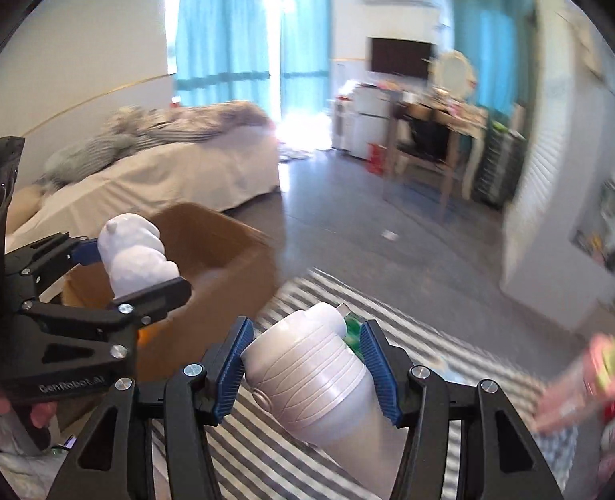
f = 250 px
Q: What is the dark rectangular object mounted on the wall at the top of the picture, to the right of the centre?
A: It appears to be a flat-screen television.
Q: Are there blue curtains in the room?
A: Yes, blue curtains hang at the far end of the room.
Q: Is the point near column 315, row 375 out past 4 cm from the camera? Yes or no?
A: Yes.
Q: Find the distance between the point at column 208, row 125 and the camera. Answer in a sentence.
A: It's about 115.3 cm away.
Q: What's nearer the camera in this picture, the point near column 135, row 255 or the striped rug near column 408, row 327? Tell me briefly.
A: The point near column 135, row 255, it seems.
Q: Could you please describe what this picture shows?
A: The picture shows black robotic grippers holding white objects in a room furnished with a bed, a desk and a wall-mounted screen.
Q: From this vantage point, how far off is the box near column 227, row 255? Tell me briefly.
A: 40.9 cm, roughly.
